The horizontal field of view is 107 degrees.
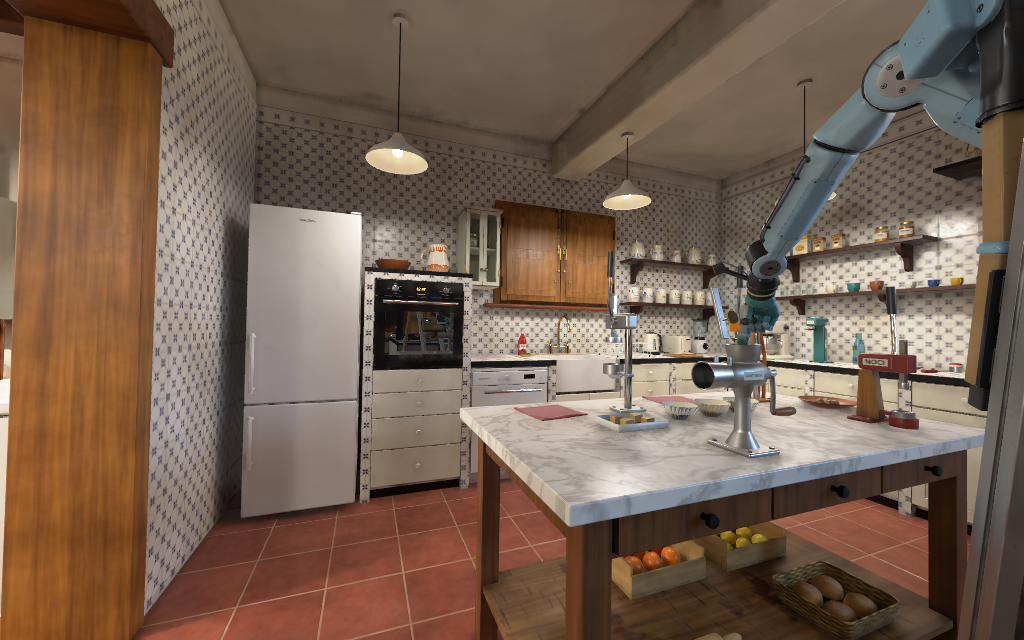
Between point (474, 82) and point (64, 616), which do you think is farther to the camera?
point (474, 82)

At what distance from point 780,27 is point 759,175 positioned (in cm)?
257.4

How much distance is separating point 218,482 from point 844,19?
14.573ft

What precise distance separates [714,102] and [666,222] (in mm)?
1355

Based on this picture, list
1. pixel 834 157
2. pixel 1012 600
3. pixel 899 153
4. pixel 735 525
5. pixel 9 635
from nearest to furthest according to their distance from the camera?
pixel 1012 600 → pixel 834 157 → pixel 735 525 → pixel 9 635 → pixel 899 153

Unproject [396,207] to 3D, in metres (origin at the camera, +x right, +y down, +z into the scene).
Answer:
(-0.949, -0.925, 3.123)

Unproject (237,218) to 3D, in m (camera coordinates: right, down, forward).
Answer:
(-1.756, -0.649, 2.430)

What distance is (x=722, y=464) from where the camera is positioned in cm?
89.5

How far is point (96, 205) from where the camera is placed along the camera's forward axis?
1344 mm

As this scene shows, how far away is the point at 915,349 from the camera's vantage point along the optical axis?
282.4 cm

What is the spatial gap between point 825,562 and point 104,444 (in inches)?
104.93

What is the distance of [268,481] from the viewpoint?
220.7cm

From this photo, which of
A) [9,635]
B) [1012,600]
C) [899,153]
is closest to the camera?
[1012,600]

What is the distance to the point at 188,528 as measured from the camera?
1847 mm

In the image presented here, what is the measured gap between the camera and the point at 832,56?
7.936 ft

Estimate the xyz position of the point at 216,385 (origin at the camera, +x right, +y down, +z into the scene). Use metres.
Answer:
(-1.673, 0.371, 2.152)

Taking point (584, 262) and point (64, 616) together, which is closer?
point (64, 616)

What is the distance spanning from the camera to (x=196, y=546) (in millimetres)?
1941

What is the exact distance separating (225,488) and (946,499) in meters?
3.404

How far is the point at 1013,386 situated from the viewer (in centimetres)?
41.2

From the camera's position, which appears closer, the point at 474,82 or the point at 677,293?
the point at 474,82

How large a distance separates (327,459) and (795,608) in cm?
232.5

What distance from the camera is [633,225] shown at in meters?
3.972
